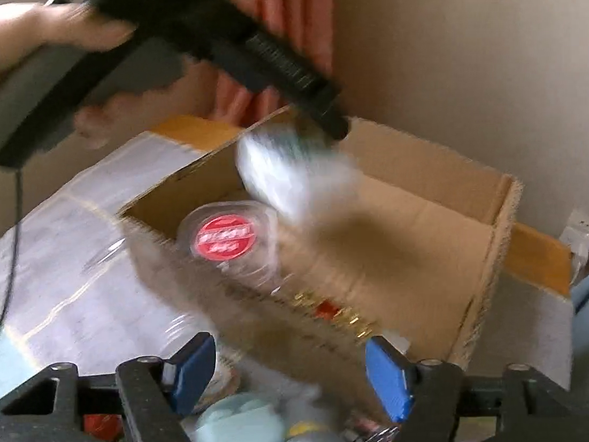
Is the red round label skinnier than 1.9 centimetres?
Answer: No
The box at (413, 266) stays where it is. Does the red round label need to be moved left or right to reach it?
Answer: Right
